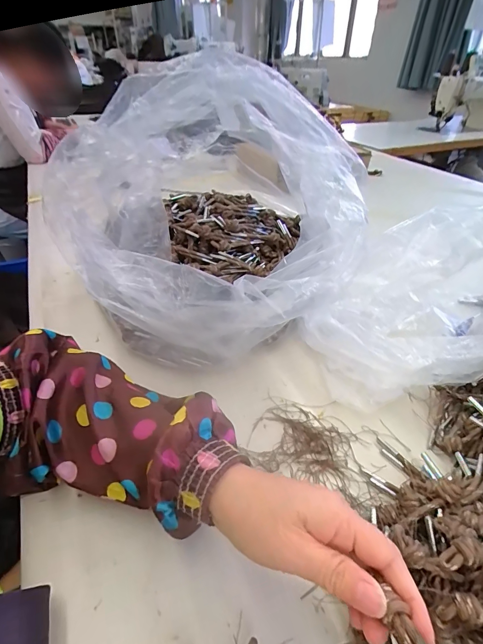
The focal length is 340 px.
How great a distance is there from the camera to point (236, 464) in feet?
0.761

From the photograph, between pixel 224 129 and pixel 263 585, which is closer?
pixel 263 585

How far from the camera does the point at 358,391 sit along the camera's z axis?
0.396m

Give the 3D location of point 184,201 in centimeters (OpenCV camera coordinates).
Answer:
(-9.0, -19.1, 53.8)

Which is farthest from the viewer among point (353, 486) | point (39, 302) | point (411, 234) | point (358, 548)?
point (39, 302)

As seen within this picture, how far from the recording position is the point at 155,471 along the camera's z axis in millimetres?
228

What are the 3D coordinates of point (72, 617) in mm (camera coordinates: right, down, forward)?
(-120, 209, 241)

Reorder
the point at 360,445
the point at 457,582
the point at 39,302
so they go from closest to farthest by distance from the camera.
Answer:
the point at 457,582 < the point at 360,445 < the point at 39,302

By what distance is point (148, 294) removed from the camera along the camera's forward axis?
1.193 feet

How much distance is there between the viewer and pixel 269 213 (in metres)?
0.539

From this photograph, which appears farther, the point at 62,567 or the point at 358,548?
the point at 62,567

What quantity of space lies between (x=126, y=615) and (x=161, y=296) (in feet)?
0.853

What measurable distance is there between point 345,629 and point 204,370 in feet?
0.873

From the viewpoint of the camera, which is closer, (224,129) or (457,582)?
(457,582)

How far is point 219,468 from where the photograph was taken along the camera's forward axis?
0.735 ft

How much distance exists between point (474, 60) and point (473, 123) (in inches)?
11.22

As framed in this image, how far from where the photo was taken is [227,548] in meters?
0.276

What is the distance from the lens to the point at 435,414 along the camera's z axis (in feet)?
1.220

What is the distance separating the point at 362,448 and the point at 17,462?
317 millimetres

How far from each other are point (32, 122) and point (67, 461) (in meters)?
1.418

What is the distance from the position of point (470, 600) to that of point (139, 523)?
247 mm

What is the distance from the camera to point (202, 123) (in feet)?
1.493

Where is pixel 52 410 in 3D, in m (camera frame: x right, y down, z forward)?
(-0.156, 0.073, 0.282)
